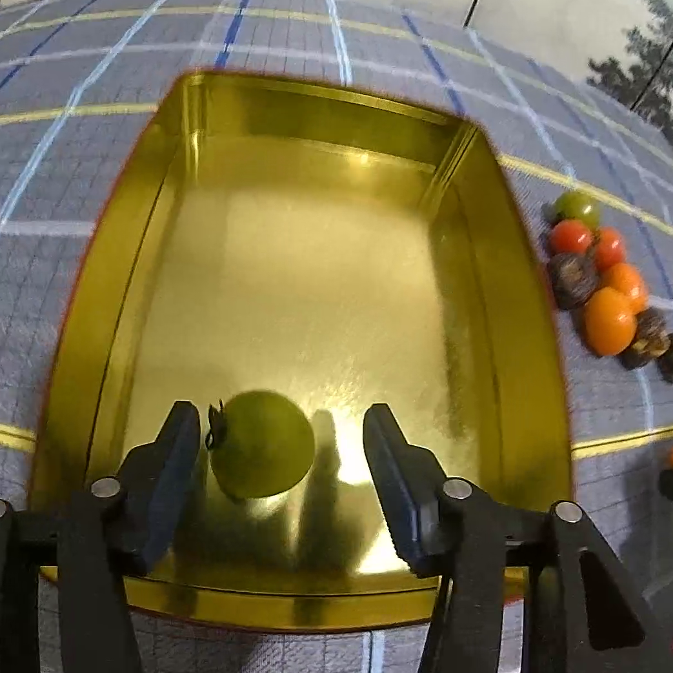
20 millimeters: is the green fruit at [261, 437] wider than that? Return a boolean.
true
Can you tell how far the orange fruit at [608, 317] is from the camera? Give it in mm.
168 millimeters
From the camera, how far is the green fruit at [261, 437]? Give it in mm.
117 millimeters
